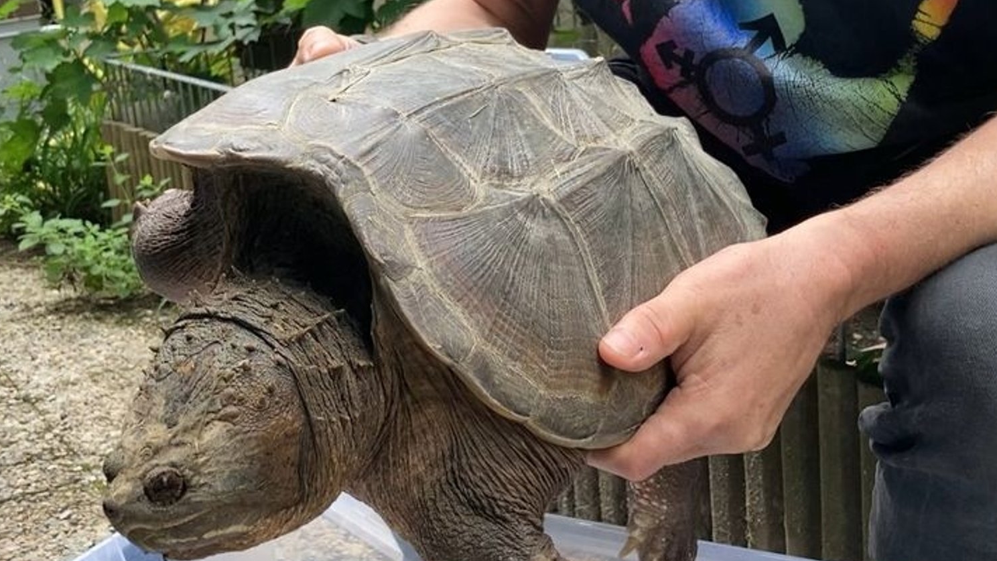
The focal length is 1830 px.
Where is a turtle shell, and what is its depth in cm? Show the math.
Position in the image: (494, 207)
Opposite edges: (254, 80), (654, 293)
Size in the image = √((654 − 254)² + (293 − 80)²) = 453 px
True size ≈ 25.0 cm
Distance = focal length × true size ÷ size in the image = 1830 × 25.0 ÷ 453 = 101.0 cm
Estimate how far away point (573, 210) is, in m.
1.017
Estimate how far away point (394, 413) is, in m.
1.008
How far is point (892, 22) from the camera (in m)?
1.056
